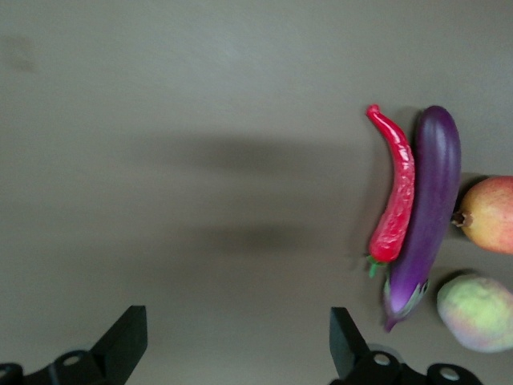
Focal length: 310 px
In a y-up frame laid over the photo, is the y component of the offset vector from the pale peach toward the red chili pepper @ (x=394, y=196) positive or negative?
positive
If the red chili pepper @ (x=394, y=196) were mistakenly moved to exactly where the pale peach is, would it shift to the left or right?
right
Once the picture is given a quarter turn to the right, is the red apple-like fruit @ (x=490, y=215) positioned higher or lower than the red chili pepper @ (x=394, y=196)?
lower
Measuring x from the photo's centre, increasing to the right, is the purple eggplant's horizontal error negative or positive?
positive
Which edge of the image, left or right, is the gripper closer to than the red apple-like fruit @ (x=490, y=215) is?
left
